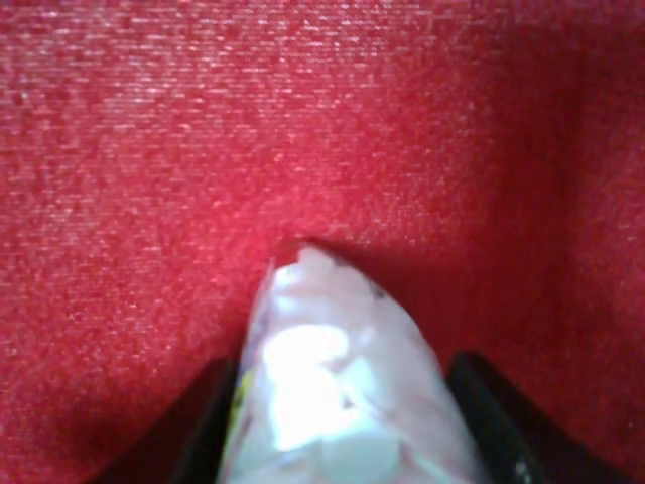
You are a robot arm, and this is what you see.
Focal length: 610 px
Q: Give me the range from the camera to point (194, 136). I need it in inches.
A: 4.6 in.
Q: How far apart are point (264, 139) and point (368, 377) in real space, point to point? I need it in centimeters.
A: 5.2 cm.
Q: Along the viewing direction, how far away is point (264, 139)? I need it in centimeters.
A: 11.7 cm.
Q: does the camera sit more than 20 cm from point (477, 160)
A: No.
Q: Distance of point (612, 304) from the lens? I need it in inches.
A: 5.3 in.
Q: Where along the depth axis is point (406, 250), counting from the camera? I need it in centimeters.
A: 12.7 cm.
